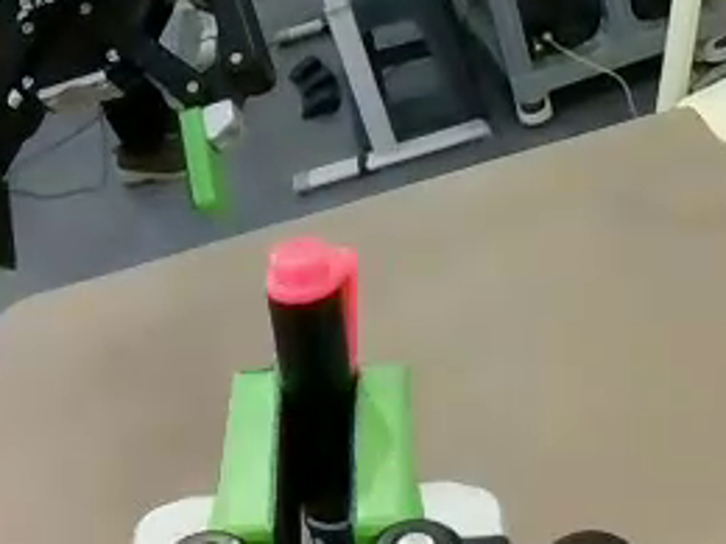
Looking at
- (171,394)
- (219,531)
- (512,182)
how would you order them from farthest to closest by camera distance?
(512,182) → (171,394) → (219,531)

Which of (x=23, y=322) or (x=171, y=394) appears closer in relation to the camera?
(x=171, y=394)

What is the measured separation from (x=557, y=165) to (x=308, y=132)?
7.208 ft

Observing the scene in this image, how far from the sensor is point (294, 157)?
2.833 metres

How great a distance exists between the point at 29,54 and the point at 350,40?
207.1 cm

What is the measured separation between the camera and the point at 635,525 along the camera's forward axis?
1.667ft

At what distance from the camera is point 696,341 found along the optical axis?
59.3cm

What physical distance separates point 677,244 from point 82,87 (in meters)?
0.436

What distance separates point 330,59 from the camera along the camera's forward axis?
313.8 centimetres

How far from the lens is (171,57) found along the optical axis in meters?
0.368

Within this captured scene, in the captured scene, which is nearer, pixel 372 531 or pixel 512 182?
pixel 372 531

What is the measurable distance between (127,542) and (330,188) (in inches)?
84.52

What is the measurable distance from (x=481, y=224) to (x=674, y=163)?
6.03 inches

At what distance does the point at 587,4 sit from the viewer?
2.643m

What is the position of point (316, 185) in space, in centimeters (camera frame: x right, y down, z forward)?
(-12.2, -23.0, 270.2)

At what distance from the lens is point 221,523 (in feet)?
0.422

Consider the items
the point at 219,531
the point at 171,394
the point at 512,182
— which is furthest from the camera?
the point at 512,182

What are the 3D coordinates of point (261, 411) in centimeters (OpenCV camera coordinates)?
(-1.5, 2.1, 15.1)

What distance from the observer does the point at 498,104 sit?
106.08 inches

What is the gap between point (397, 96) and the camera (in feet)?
9.362

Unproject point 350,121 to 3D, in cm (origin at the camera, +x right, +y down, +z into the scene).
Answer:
(-3.5, -43.4, 290.3)

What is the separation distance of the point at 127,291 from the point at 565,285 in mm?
354
